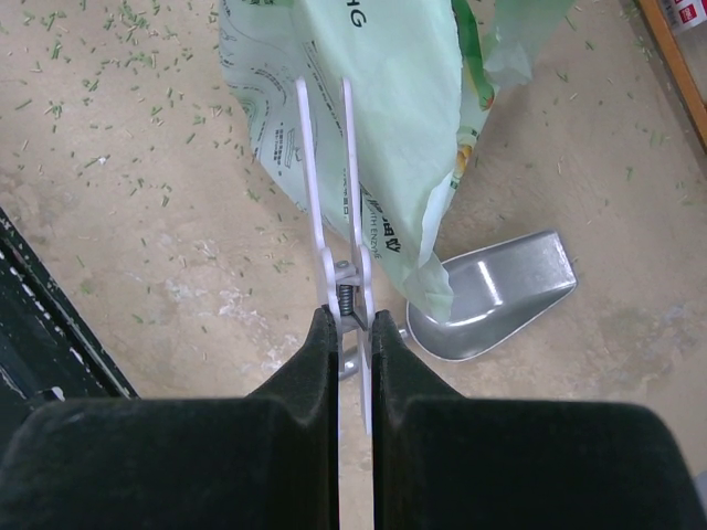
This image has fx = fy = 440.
- How much distance separates the camera from pixel (610, 83), in m? Leave out the unit.
= 0.351
- How far is pixel (641, 117) away from pixel (689, 362), in m? Leave out the unit.
= 0.222
- Let me know whether pixel (340, 19) is farther from the camera than 0.08m.
= yes
- Work out how far pixel (689, 362) is from the camera's viewpoint. [m] Leave out the unit.
= 0.387
- How far is pixel (531, 295) from me, looking through this camera, in m? Leave out the unit.
= 0.359
- Q: distance between pixel (340, 19) and pixel (625, 113), in m? Leave out the unit.
= 0.293
- Give me the depth of pixel (641, 117). [m] Leave out the unit.
= 0.355
